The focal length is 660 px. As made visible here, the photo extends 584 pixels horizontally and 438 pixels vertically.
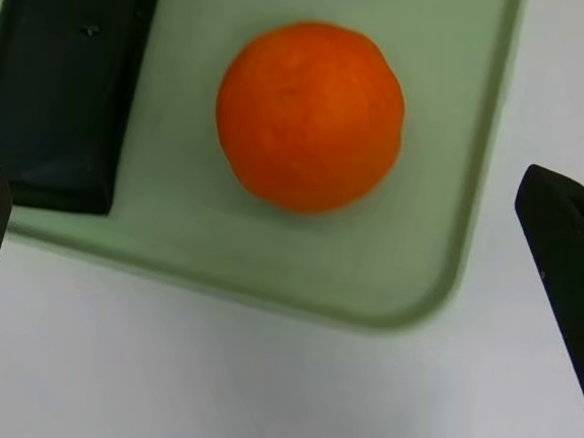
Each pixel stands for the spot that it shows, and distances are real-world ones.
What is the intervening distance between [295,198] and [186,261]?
0.265ft

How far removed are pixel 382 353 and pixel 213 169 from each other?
11.2 centimetres

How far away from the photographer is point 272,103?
23.4 cm

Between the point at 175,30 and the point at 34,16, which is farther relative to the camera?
the point at 175,30

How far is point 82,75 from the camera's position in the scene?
28.5 cm

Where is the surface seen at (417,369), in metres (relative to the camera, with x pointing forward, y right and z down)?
(0.295, 0.053, 0.065)

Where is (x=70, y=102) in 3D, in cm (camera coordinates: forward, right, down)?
(28.5, -9.9, -5.2)

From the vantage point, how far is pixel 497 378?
292mm

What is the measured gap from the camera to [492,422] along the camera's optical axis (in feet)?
0.956

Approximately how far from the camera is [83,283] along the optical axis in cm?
31.3

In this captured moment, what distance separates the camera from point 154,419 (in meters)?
0.306

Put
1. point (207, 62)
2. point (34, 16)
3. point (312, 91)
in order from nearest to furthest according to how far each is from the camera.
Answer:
1. point (312, 91)
2. point (34, 16)
3. point (207, 62)

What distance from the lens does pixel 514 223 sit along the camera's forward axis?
0.970 ft

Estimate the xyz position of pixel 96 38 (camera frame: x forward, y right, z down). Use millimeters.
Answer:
(286, -88, -81)

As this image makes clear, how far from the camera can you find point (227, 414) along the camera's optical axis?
0.992ft

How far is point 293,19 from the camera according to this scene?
30.9 cm

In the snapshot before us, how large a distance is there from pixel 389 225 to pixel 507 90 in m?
0.077

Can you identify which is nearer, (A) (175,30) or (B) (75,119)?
(B) (75,119)

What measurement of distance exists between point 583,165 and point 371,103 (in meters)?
0.112

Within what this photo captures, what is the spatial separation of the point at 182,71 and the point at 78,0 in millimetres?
58

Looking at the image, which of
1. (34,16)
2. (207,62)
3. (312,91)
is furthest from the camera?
(207,62)

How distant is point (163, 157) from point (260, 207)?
5.3 cm
